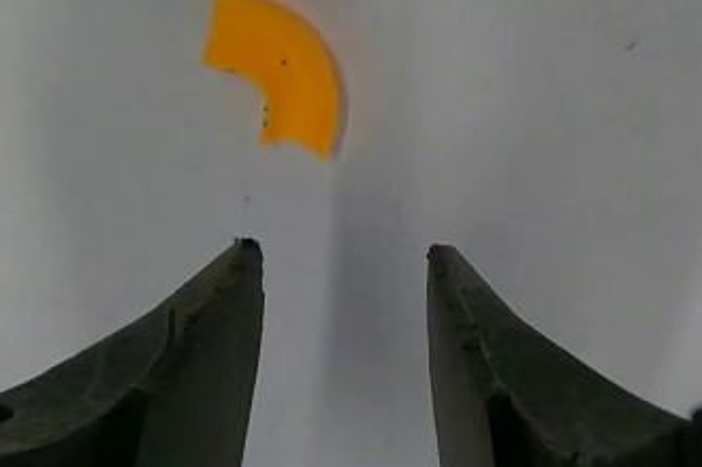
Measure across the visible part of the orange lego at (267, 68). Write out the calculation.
True size ≈ 3.1 cm
Opposite edges: (203, 53), (340, 86)
Size in the image = sqrt((340 - 203)^2 + (86 - 53)^2) = 141 px
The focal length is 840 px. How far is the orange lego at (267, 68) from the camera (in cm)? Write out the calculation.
Depth = focal length * true size / size in the image = 840 * 3.1 / 141 = 18.5 cm
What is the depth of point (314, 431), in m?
0.239
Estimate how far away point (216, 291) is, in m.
0.117
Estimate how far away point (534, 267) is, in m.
0.213
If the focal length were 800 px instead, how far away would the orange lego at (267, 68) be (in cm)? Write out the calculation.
Depth = focal length * true size / size in the image = 800 * 3.1 / 141 = 17.6 cm
